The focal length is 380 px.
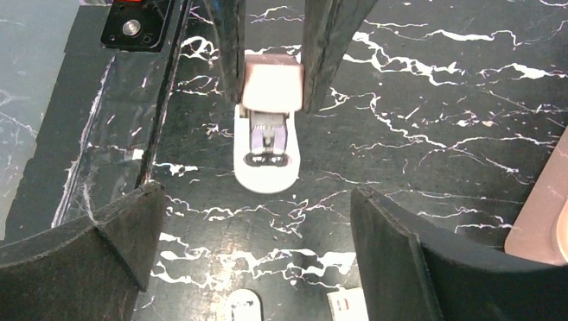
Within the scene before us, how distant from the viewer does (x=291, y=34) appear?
38.5 centimetres

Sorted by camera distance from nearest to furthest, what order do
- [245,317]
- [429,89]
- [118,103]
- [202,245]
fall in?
1. [245,317]
2. [202,245]
3. [429,89]
4. [118,103]

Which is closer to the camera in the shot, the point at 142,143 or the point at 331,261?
the point at 331,261

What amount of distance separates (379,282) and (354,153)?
0.785ft

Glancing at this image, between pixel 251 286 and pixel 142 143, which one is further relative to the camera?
pixel 142 143

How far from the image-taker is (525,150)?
33.0cm

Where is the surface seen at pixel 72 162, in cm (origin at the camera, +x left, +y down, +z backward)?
(20.8, 0.2, -36.2)

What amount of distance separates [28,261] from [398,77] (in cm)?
34.5

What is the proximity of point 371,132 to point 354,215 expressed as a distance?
0.219 metres

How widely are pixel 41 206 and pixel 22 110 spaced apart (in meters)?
0.112

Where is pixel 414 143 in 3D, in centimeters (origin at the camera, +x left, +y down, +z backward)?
(-11.7, -1.5, -34.0)

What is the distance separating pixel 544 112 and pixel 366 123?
0.520 ft

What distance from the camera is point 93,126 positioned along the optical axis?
37.4 cm

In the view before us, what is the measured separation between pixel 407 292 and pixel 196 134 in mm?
301

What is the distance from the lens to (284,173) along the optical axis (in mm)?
153

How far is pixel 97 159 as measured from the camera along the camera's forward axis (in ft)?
1.191

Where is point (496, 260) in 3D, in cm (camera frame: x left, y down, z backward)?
(-3.9, 1.8, -7.0)

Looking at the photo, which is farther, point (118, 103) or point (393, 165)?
point (118, 103)

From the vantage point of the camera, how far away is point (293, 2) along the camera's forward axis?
1.303 feet

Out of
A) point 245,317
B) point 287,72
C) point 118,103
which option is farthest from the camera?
point 118,103

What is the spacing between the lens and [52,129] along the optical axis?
1.232 ft

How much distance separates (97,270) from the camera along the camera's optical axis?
0.300 feet

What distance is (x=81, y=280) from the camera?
0.084 meters
